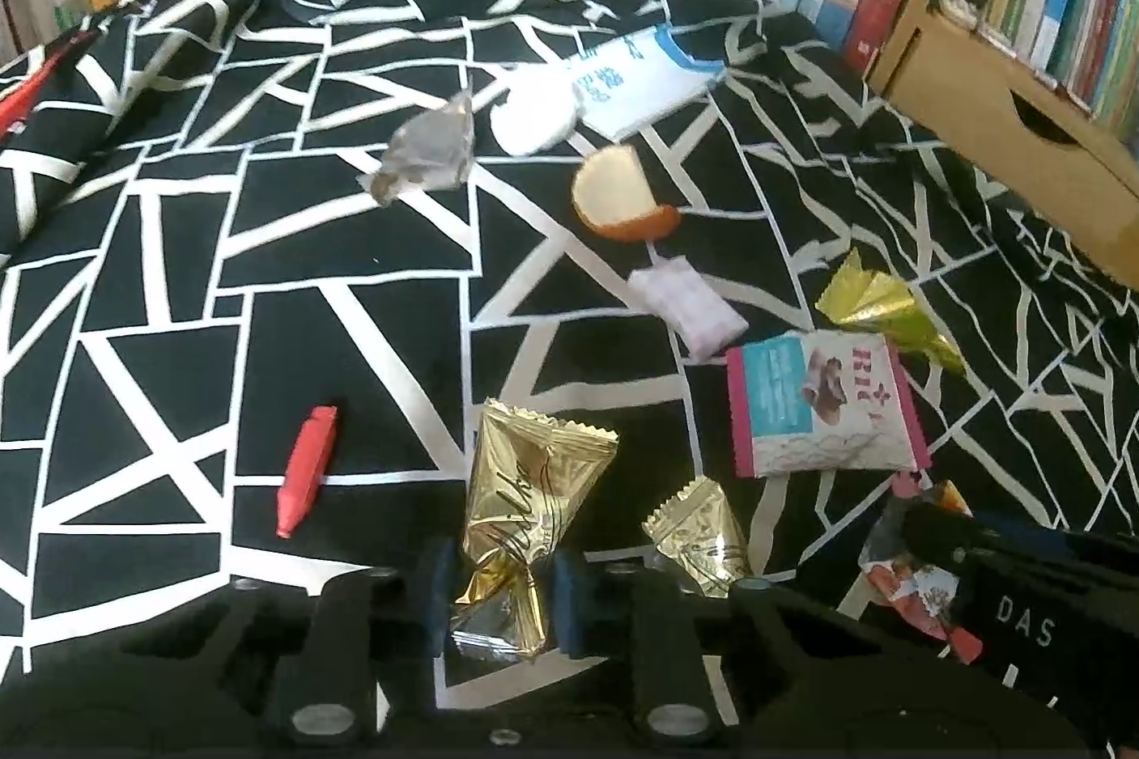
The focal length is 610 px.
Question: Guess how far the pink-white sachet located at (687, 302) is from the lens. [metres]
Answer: ~0.224 metres

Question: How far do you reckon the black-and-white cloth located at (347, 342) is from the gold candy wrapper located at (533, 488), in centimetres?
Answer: ~10.3 centimetres

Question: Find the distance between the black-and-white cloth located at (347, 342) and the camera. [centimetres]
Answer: ~22.0 centimetres

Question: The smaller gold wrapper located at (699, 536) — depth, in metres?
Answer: ~0.175 metres

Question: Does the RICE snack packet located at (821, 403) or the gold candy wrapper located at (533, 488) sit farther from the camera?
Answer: the RICE snack packet

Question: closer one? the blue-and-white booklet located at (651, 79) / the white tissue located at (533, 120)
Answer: the white tissue

